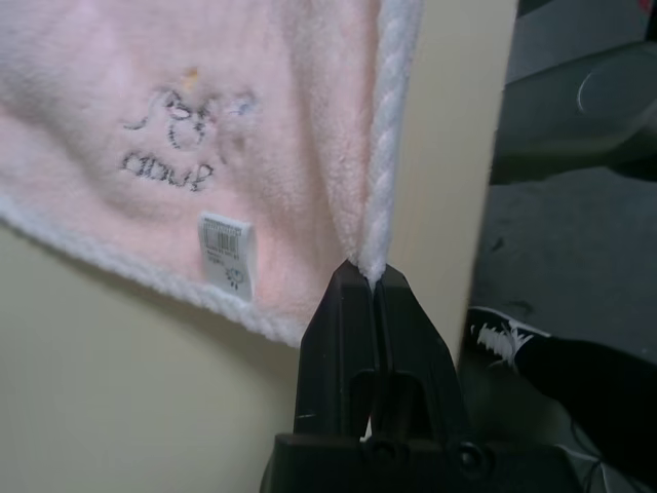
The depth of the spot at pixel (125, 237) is 18.6 centimetres.
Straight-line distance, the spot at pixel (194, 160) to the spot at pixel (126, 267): 5.7 centimetres.
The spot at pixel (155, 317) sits 19.7 centimetres from the camera.
